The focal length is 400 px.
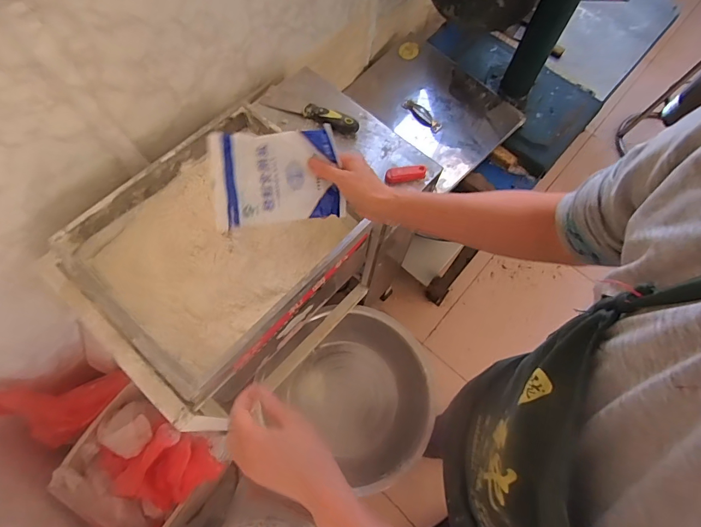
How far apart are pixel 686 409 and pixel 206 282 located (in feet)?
2.019

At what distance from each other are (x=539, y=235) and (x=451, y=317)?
3.038 ft

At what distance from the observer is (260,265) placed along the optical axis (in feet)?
2.307

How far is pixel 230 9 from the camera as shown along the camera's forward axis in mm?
647

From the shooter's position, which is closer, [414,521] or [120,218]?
[120,218]

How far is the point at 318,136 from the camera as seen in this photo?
0.515m

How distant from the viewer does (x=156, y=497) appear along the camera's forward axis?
0.793 m

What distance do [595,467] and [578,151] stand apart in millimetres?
1782

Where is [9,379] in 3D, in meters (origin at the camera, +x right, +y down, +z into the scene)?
(-0.660, 0.224, 0.774)

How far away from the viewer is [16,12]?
0.416 m

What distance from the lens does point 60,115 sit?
539mm

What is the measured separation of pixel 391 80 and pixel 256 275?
0.679 metres

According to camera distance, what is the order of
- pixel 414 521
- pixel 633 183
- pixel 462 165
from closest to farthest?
1. pixel 633 183
2. pixel 462 165
3. pixel 414 521

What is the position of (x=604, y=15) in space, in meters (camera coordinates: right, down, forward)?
(0.702, -0.684, 1.107)

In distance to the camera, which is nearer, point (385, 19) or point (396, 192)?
point (396, 192)

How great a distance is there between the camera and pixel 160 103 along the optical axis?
0.655m

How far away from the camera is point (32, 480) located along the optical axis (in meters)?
0.804

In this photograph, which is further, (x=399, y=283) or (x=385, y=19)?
(x=399, y=283)

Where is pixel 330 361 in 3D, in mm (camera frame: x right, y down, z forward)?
(-59, 291, 1190)

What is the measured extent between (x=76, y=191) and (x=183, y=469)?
553 millimetres

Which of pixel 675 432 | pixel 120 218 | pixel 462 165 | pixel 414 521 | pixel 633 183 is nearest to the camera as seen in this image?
pixel 675 432

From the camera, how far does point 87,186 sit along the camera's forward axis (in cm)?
66.3

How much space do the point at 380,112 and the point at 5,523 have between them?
45.90 inches
